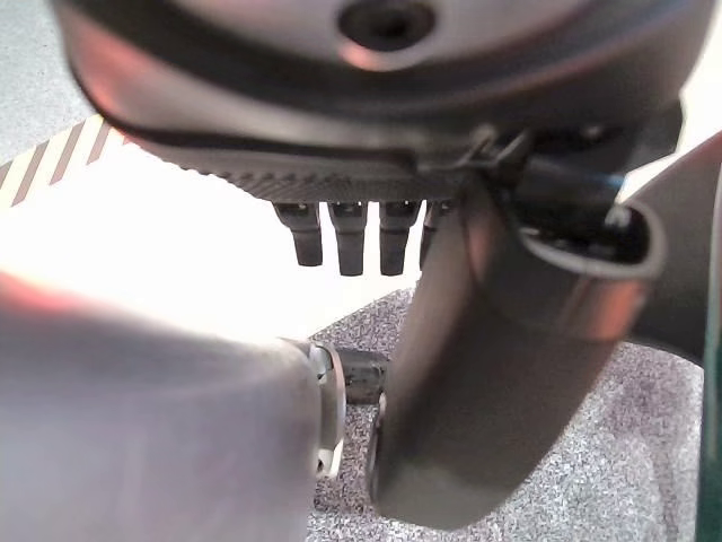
what depth is the point at column 436, row 468 at
A: 174 mm B: 95 mm C: 28 mm D: 52 mm
B: 95 mm
what depth is the point at column 417, row 505 at
A: 105 mm B: 208 mm C: 148 mm
A: 105 mm
what depth is the point at column 142, row 324 at
A: 85 mm B: 181 mm C: 124 mm
A: 85 mm
what depth is the point at column 369, row 522 at
A: 796 mm B: 435 mm C: 1456 mm
B: 435 mm
